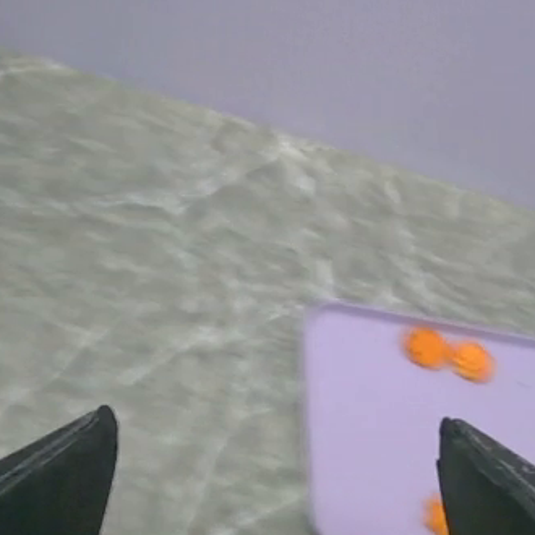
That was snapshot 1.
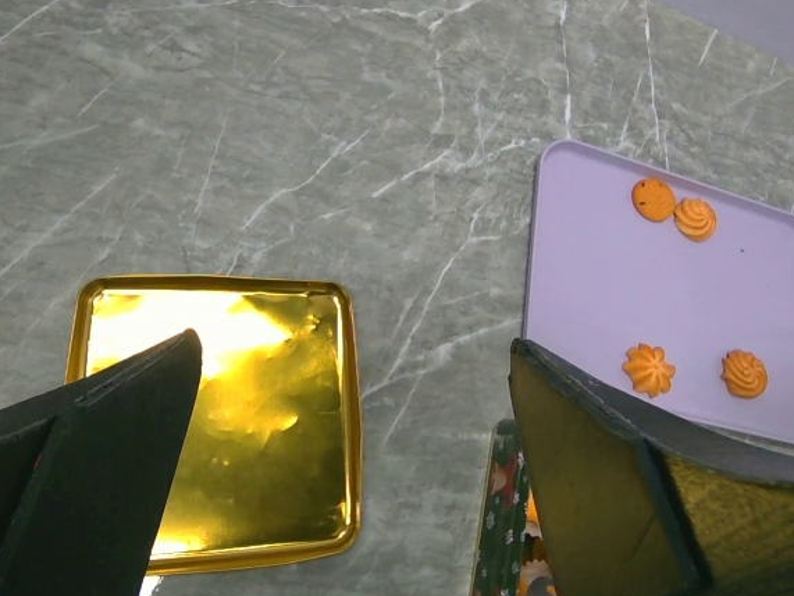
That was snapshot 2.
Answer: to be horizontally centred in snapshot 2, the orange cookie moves left.
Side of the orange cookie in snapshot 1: right.
